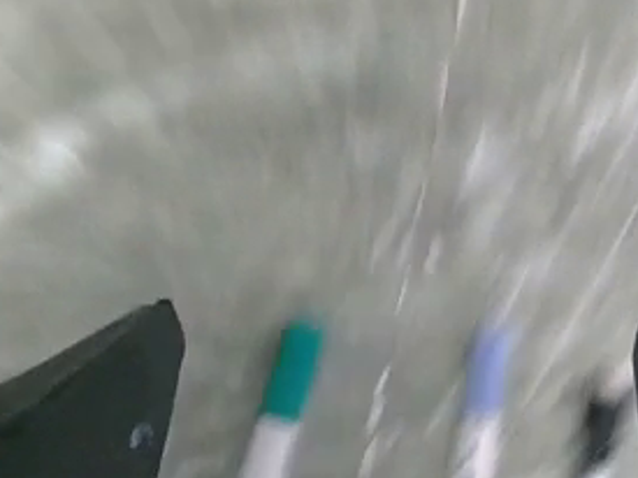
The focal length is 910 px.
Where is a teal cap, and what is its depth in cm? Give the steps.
Position in the image: (300, 346)
Endpoints: (280, 419), (308, 321)
Size in pixels = √((308 - 280)² + (419 - 321)²) = 102 px
Physical size ≈ 3.1 cm
Depth = focal length × physical size / size in pixels = 910 × 3.1 / 102 = 27.7 cm
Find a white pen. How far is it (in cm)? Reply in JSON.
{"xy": [611, 397], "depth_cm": 34.8}
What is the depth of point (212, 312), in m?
0.27
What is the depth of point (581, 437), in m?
0.34
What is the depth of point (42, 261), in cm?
24.6
